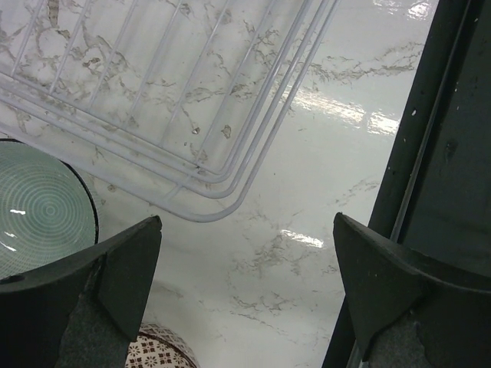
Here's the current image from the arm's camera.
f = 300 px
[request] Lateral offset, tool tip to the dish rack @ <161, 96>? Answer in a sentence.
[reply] I need to move sideways to line up with the dish rack, and the move is 7.0 cm left.
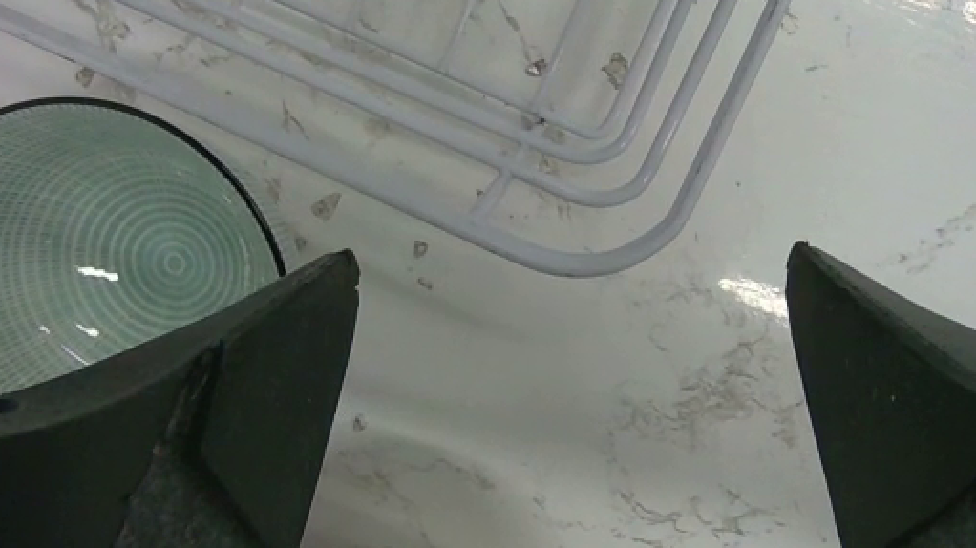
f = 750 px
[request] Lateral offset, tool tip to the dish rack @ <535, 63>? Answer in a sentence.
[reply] I need to move sideways to line up with the dish rack, and the move is 1.2 cm left.
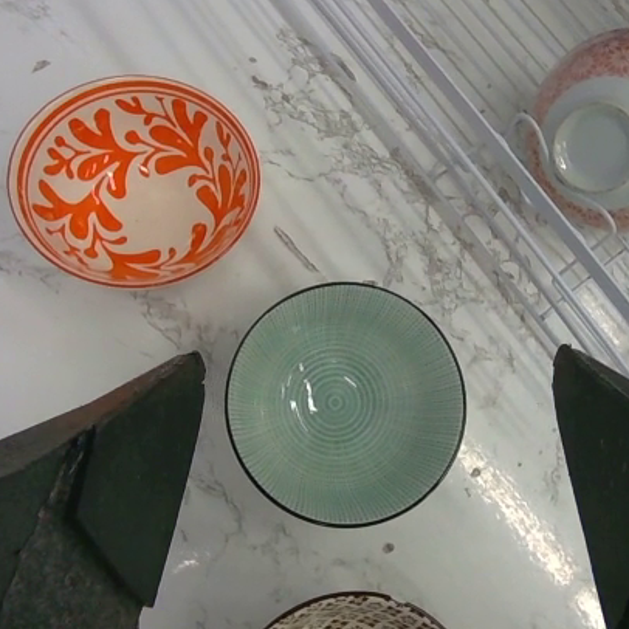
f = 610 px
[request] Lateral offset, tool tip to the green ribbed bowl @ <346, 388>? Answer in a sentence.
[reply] I need to move sideways to line up with the green ribbed bowl @ <346, 388>, and the move is 1.8 cm left.
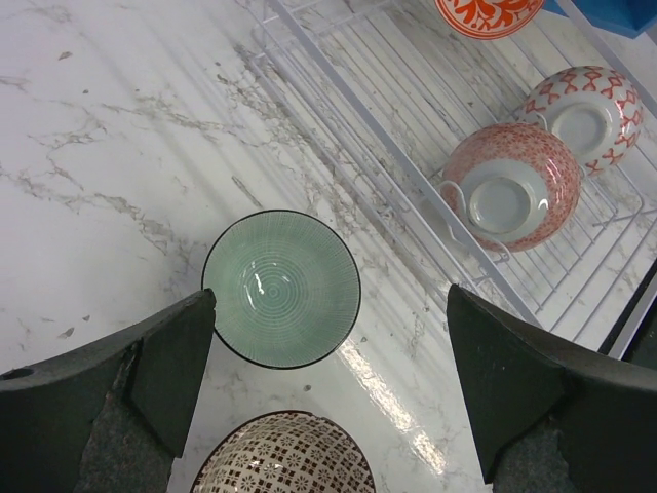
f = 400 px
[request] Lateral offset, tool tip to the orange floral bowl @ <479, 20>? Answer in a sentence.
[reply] I need to move sideways to line up with the orange floral bowl @ <479, 20>, and the move is 14.5 cm right.
